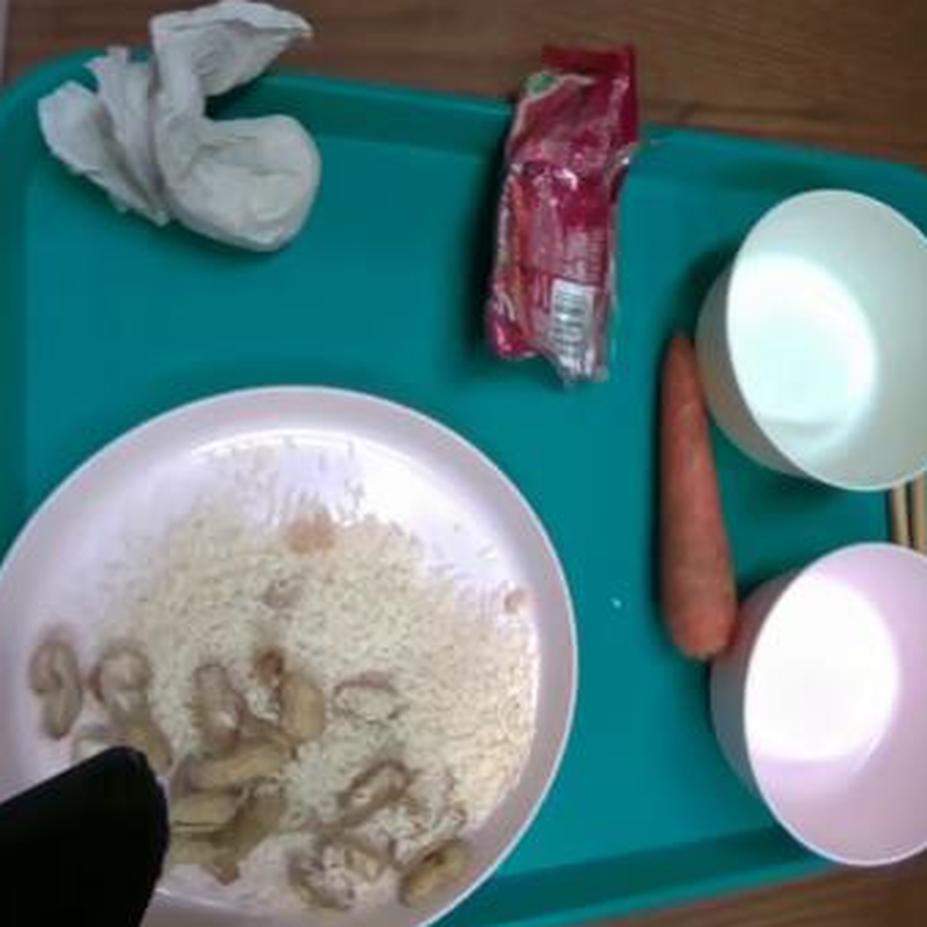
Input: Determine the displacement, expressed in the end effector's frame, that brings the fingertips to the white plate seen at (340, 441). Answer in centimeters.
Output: 8.4 cm to the left, 4.9 cm down and 20.8 cm forward
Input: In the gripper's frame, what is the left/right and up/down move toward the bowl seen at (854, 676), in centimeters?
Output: 11.3 cm to the right and 16.5 cm down
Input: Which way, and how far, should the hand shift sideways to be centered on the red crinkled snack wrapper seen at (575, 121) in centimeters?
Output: 0.5 cm to the left
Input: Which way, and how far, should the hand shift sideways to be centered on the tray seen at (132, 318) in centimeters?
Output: 15.1 cm to the left
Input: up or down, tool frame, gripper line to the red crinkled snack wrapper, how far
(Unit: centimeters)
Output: 4.7 cm up
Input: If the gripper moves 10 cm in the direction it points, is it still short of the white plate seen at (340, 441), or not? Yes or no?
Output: yes
